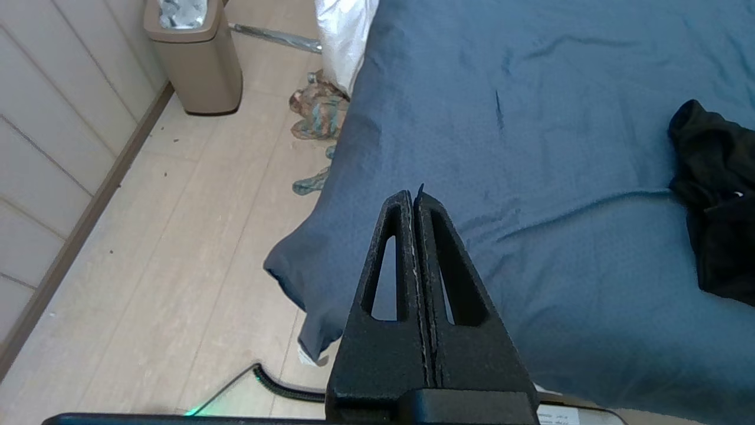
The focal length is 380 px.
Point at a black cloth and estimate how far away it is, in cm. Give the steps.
Pixel: (714, 143)
Opposite edges: (711, 112), (711, 293)
Size in pixels = 293 − 112 = 181 px
Physical size ≈ 21.3 cm
Depth = focal length × physical size ÷ size in pixels = 380 × 21.3 ÷ 181 = 44.7 cm
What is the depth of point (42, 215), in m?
0.886
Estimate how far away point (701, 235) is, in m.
0.419
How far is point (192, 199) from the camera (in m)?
1.060
